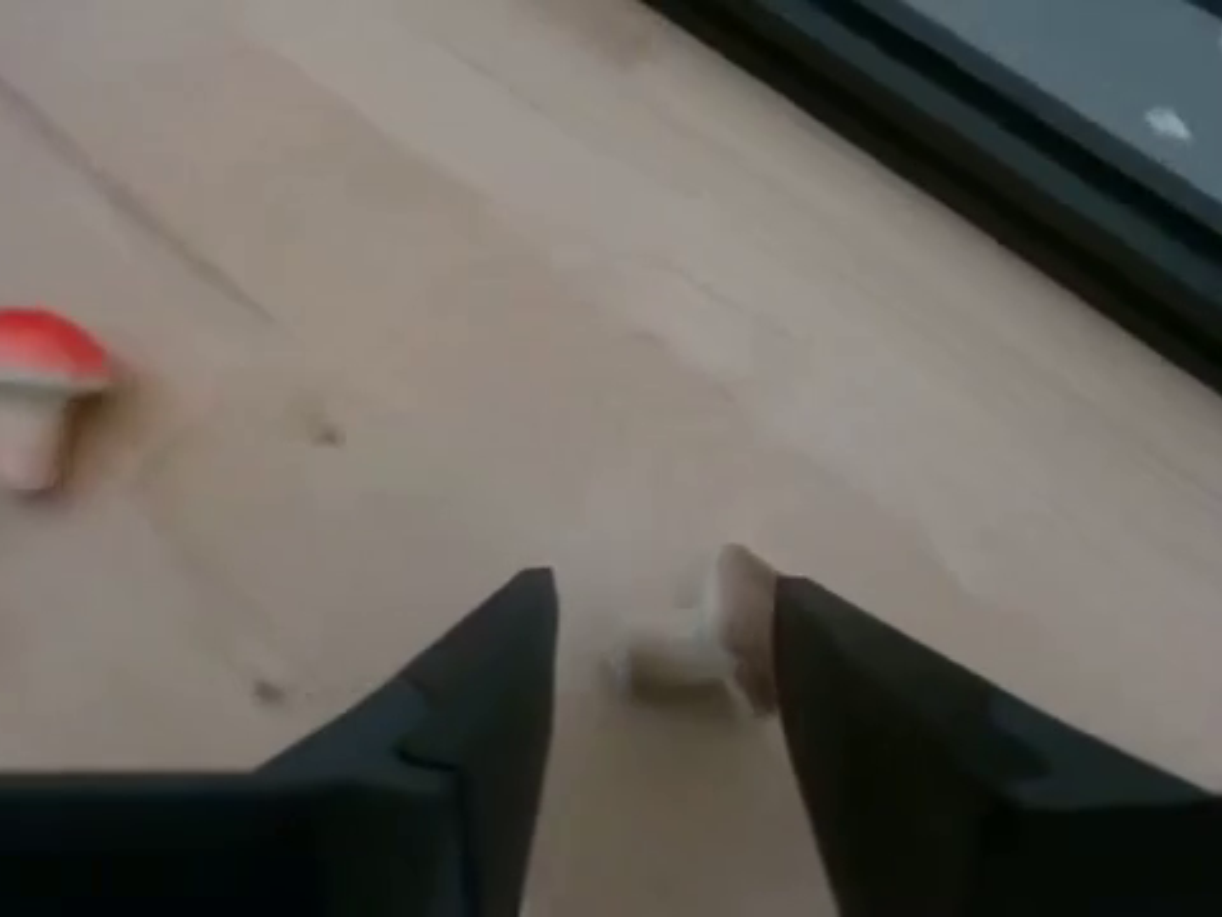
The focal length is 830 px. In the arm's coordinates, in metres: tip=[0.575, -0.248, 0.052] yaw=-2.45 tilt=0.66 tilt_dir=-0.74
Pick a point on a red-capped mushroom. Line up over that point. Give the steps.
Red-capped mushroom: at (21, 352)
Going straight down, the gripper lands at: (681, 638)
Offset right in the image ≈ -0.122 m
Offset up in the image ≈ 0.050 m
Image right, in the arm's axes = (cos(yaw), sin(yaw)) = (cos(-2.45), sin(-2.45)) = (-0.770, -0.638)
Image up, in the arm's axes = (-sin(yaw), cos(yaw)) = (0.638, -0.770)
Move = offset right * image right + offset up * image up = -0.122 * (-0.770, -0.638) + 0.050 * (0.638, -0.770) = (0.126, 0.039) m
Goal = tip + move = (0.575, -0.248) + (0.126, 0.039) = (0.701, -0.209) m
Length of the move = sqrt(0.126^2 + 0.039^2) = 0.132 m
Lined up already (within 0.02 m)? 0.132 >= 0.02, so no
